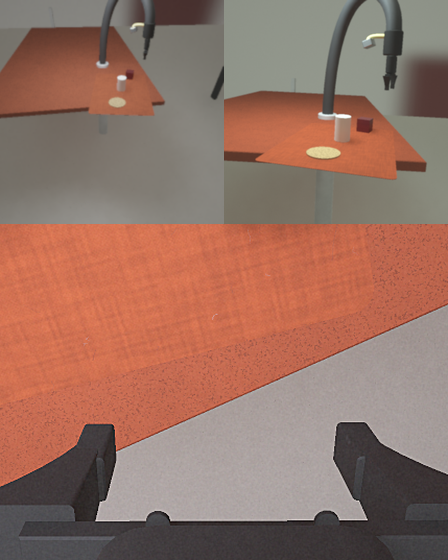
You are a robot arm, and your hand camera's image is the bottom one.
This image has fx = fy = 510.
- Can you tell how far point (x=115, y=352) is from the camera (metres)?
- 0.318 metres or so.
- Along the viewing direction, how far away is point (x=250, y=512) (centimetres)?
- Around 121.4 centimetres.
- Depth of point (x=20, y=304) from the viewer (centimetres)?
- Around 30.0 centimetres.
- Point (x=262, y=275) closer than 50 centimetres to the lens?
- Yes.
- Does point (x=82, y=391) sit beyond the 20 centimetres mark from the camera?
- Yes.
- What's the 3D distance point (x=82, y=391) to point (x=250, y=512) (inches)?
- Somewhere around 37.1 inches.
